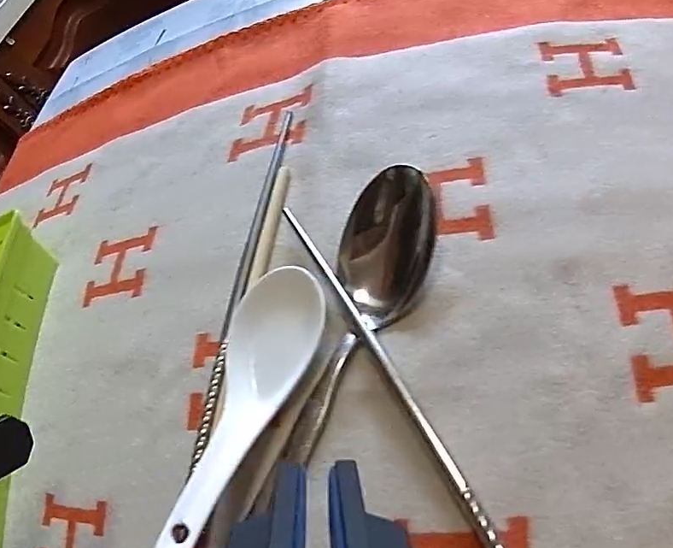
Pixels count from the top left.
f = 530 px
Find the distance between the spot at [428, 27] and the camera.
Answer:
Approx. 28.6 cm.
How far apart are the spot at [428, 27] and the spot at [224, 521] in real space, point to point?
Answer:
Approx. 28.1 cm.
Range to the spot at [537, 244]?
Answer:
Approx. 19.1 cm.
